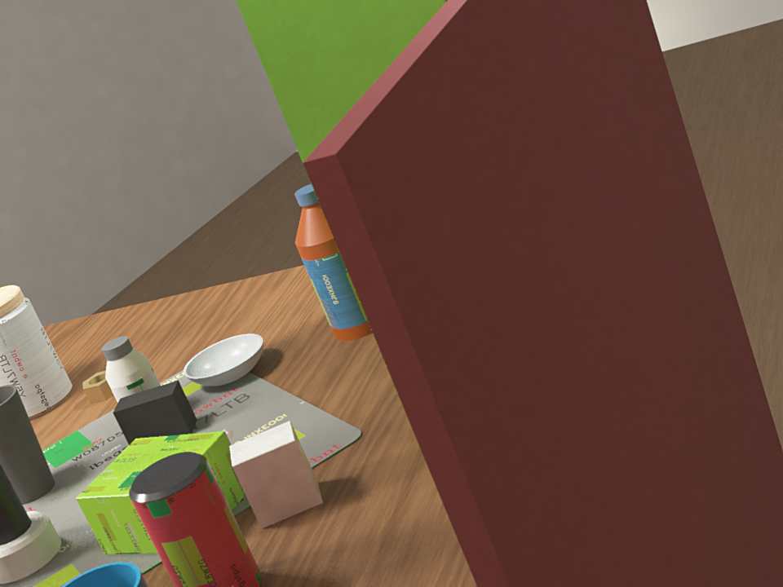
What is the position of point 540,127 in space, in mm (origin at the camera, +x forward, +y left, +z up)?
(1079, -115, 128)

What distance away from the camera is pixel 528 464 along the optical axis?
2.975 ft

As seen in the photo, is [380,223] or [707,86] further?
[707,86]

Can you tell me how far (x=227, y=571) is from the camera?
1.095 metres

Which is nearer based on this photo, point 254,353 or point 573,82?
point 573,82

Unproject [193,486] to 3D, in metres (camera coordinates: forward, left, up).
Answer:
(1.071, 0.151, -0.148)

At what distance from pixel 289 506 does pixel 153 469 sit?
153 millimetres

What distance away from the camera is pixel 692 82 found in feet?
16.654

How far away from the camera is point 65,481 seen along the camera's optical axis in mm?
1458

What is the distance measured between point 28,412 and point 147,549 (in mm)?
472

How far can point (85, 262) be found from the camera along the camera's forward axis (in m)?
5.172

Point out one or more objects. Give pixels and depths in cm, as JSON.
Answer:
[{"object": "block", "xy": [155, 412], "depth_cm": 144.2}]

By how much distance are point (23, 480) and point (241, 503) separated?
0.948ft

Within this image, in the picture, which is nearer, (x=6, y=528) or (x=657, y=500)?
(x=657, y=500)

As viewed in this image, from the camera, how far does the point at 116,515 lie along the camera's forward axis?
123.9 centimetres

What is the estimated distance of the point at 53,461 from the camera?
59.75 inches

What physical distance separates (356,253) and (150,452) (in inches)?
23.06

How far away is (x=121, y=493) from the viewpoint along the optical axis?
1.226 m
